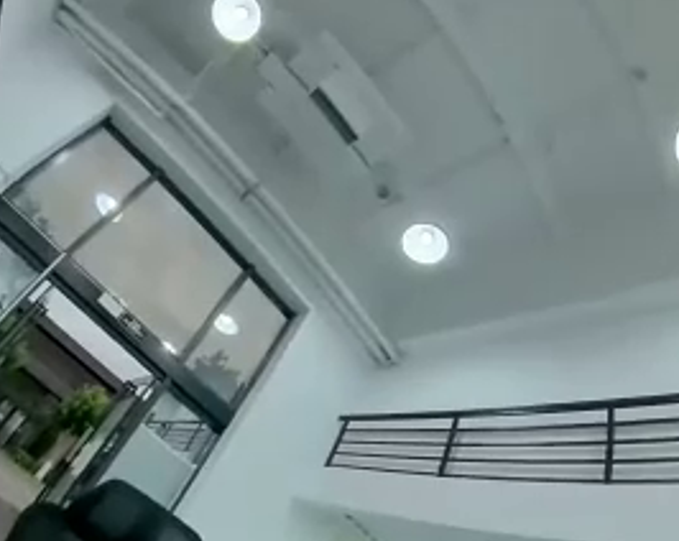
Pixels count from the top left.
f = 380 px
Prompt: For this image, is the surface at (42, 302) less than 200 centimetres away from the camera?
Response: No

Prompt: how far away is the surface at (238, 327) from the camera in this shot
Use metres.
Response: 4.683 metres

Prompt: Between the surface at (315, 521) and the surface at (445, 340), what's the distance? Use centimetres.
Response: 295.8 centimetres

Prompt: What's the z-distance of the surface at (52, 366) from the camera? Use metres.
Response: 3.381 metres

